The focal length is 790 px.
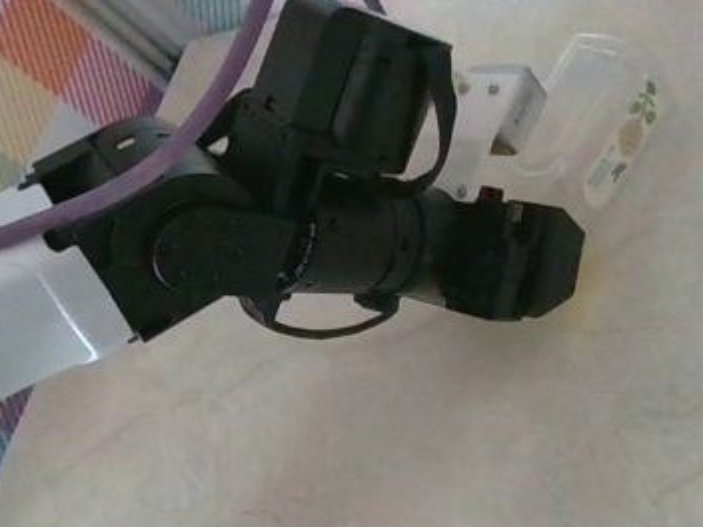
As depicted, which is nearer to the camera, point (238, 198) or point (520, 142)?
point (238, 198)

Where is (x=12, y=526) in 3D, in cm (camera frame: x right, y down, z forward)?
(-30.3, 23.6, 69.2)

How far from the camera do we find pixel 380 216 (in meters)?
0.36

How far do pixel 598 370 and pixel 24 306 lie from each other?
0.29m

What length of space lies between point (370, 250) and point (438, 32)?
0.35 m

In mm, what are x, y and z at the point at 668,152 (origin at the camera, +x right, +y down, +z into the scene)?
(190, -66, 469)

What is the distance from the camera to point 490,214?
400 millimetres

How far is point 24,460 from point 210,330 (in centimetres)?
24.1

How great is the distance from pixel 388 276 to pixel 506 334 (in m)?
0.13

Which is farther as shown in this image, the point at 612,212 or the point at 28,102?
the point at 28,102

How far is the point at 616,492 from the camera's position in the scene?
0.39 meters

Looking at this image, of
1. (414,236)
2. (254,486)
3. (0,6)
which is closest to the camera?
(414,236)

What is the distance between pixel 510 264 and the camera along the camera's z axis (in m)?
0.40

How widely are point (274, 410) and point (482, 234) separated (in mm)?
236

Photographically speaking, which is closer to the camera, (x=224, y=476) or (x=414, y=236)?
(x=414, y=236)

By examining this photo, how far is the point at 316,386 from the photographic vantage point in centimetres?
55.0

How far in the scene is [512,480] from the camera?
0.43 metres

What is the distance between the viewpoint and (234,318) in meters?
0.64

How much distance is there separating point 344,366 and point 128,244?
27.4 centimetres

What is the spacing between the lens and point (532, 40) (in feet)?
1.91

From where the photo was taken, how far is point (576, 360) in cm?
43.9

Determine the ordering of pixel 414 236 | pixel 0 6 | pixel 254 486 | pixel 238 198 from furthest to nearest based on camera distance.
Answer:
pixel 0 6
pixel 254 486
pixel 414 236
pixel 238 198

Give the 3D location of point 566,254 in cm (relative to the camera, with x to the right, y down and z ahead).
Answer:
(11.6, -0.4, 42.1)
